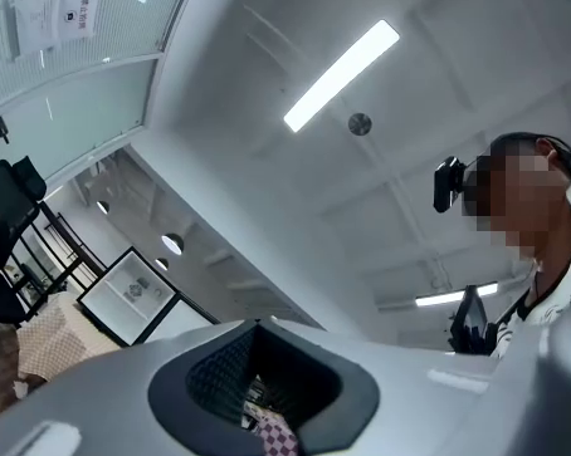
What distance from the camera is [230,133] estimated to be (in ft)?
9.313

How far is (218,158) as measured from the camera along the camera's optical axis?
8.384 ft

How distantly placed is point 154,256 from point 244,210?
450.4 centimetres

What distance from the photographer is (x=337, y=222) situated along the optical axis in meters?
3.417

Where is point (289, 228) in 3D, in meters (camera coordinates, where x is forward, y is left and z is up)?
(3.014, -0.071, 0.000)

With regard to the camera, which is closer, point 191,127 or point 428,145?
point 428,145

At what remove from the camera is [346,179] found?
2.825m

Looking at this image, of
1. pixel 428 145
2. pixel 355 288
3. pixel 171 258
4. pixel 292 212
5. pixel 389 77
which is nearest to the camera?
pixel 389 77

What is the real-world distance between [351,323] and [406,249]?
1.648 m

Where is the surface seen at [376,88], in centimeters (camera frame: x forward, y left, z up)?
(188.3, -112.0, 163.5)

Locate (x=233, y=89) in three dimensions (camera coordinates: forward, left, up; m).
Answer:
(2.381, 0.722, 2.066)

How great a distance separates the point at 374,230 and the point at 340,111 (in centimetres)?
197.4

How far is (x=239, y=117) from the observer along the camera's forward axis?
2.667 m

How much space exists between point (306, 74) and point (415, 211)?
2.411 metres

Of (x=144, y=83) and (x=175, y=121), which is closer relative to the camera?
(x=144, y=83)

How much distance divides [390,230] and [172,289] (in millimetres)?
3180

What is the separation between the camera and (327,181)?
2979mm

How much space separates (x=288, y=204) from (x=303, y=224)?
0.435 m

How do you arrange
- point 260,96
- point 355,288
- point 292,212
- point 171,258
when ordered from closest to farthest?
point 260,96 < point 292,212 < point 355,288 < point 171,258

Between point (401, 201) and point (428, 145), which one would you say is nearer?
point (428, 145)

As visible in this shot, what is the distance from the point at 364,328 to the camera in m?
3.479

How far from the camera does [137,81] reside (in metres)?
1.163

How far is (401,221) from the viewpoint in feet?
9.320
